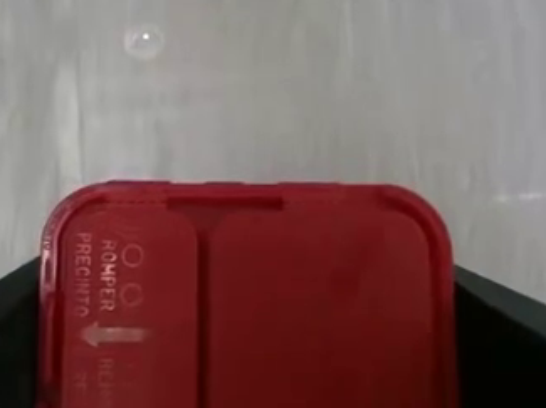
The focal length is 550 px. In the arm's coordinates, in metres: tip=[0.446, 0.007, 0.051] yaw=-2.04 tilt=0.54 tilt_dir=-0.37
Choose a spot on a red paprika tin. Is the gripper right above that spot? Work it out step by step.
Red paprika tin: pixel (244, 334)
Where the gripper would land: (245, 282)
Gap right in the picture ≈ -0.001 m
Gap up in the picture ≈ -0.009 m
Picture right, in the arm's axes = (cos(yaw), sin(yaw)) = (cos(-2.04), sin(-2.04)) = (-0.452, -0.892)
Picture up, in the arm's axes = (-sin(yaw), cos(yaw)) = (0.892, -0.452)
Move = gap right × picture right + gap up × picture up = -0.001 × (-0.452, -0.892) + (-0.009) × (0.892, -0.452) = (-0.008, 0.005) m
Goal = tip + move = (0.446, 0.007) + (-0.008, 0.005) = (0.438, 0.012) m
Distance to move = √((-0.008)² + 0.005²) = 0.009 m
Lined up (within 0.02 m)? 0.009 < 0.02, so yes
